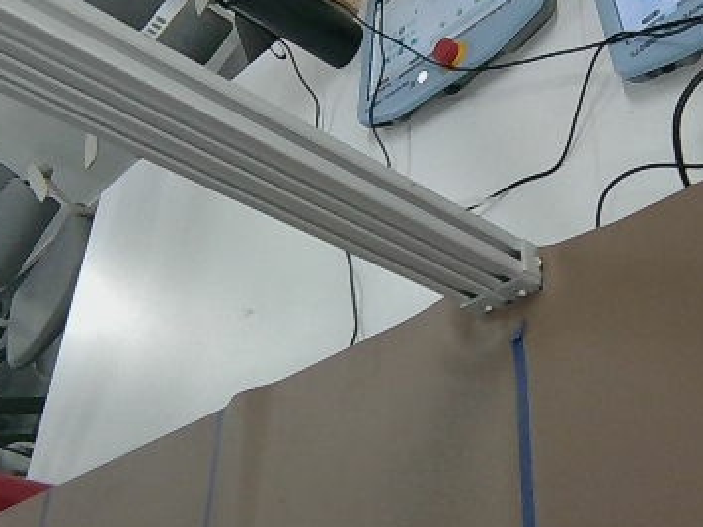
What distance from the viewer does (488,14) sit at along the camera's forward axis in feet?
3.099

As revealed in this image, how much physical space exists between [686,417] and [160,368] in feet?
3.130

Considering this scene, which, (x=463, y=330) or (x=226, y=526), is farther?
(x=226, y=526)

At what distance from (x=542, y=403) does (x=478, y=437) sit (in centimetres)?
5.9

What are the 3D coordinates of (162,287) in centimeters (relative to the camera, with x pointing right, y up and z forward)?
(-28.6, -3.5, 144.0)

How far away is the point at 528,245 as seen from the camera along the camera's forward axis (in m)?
0.620

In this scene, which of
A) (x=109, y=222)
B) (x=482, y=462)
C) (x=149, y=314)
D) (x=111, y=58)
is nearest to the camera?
(x=111, y=58)

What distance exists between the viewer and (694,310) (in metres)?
0.523

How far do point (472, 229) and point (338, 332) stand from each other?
43.9 cm

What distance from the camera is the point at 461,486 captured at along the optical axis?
62.8cm

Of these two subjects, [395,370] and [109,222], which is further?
[109,222]

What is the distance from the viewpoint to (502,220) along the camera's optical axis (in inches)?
33.71

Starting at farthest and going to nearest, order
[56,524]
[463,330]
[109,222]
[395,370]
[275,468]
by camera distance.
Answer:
[109,222]
[56,524]
[275,468]
[395,370]
[463,330]

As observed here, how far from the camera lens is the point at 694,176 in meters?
0.680

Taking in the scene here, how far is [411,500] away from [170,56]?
0.359 m

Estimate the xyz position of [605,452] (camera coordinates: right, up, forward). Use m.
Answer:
(0.151, -0.113, 0.541)

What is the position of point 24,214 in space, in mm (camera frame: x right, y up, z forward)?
(-1043, 163, 3056)

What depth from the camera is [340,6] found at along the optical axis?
4.035 ft

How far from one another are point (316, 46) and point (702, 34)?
0.620 meters

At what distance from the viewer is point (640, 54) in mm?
735

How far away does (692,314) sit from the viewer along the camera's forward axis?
52.2 centimetres

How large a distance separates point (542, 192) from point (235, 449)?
372mm

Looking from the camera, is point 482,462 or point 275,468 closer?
point 482,462
